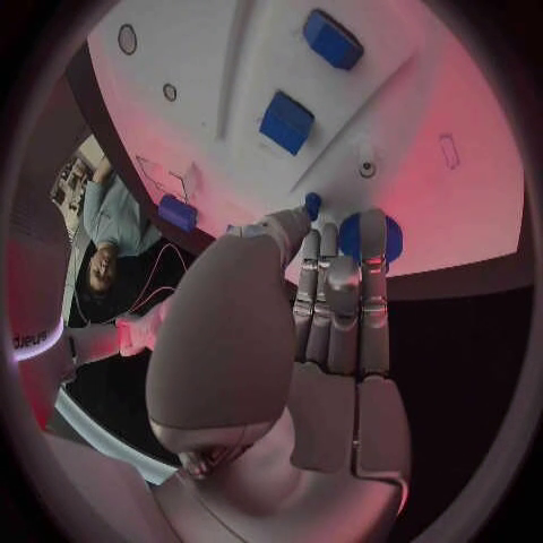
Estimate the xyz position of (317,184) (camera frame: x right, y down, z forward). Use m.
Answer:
(0.033, -0.053, 0.105)

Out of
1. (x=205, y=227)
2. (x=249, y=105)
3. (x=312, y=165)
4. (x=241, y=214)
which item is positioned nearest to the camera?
(x=249, y=105)

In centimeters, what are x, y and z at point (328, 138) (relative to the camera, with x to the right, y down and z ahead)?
(3.0, -5.8, 6.7)

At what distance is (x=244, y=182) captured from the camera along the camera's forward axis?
131mm

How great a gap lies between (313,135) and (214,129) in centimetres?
6.8

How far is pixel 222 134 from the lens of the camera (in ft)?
0.299

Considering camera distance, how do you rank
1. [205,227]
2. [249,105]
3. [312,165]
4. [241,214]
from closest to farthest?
[249,105] → [312,165] → [241,214] → [205,227]

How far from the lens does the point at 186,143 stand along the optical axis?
0.339 ft

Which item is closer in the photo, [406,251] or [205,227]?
[406,251]

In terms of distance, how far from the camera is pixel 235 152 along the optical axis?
0.341 ft

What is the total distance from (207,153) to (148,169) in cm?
8.8

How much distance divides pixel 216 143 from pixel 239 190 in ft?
0.159

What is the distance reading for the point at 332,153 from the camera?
80 millimetres

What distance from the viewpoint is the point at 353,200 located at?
102 mm

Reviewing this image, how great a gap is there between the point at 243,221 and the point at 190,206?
0.315ft

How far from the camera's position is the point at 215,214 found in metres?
0.209

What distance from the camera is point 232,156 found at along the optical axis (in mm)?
109

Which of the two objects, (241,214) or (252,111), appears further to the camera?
(241,214)

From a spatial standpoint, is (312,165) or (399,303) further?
(399,303)

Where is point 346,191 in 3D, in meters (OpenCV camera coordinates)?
(0.054, -0.047, 0.099)

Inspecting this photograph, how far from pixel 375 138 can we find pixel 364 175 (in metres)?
0.019

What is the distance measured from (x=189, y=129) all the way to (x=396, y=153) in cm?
14.1

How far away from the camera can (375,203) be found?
0.310 ft
